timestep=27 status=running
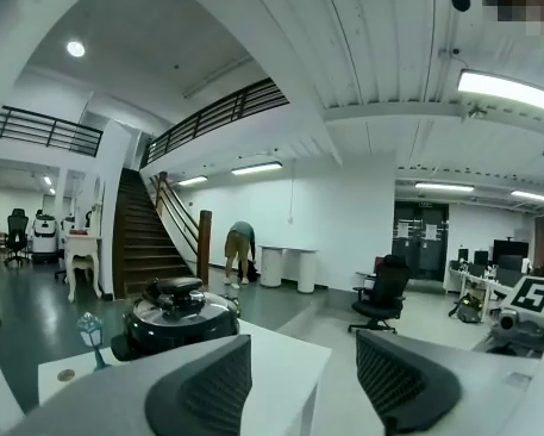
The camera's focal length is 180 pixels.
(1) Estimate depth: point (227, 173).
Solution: 4.78 meters
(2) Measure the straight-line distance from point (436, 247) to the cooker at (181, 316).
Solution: 6.12 meters
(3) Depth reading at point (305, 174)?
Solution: 3.59 meters
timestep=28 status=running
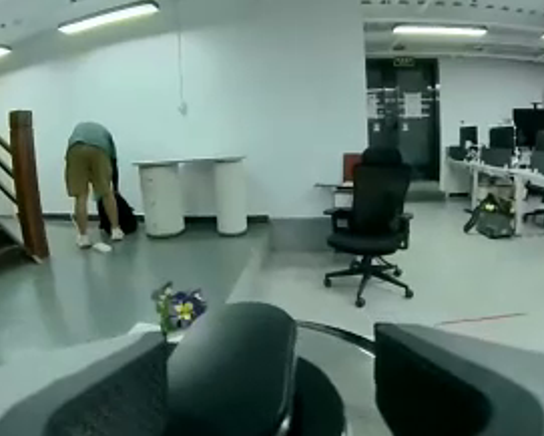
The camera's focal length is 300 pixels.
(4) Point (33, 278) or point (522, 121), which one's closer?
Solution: point (33, 278)
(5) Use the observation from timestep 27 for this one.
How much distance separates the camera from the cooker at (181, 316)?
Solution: 0.29 meters
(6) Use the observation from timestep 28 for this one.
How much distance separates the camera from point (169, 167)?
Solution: 2.80 meters
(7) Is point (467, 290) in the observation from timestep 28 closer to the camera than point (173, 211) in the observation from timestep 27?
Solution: yes
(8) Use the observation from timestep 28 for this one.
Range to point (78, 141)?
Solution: 2.54 meters
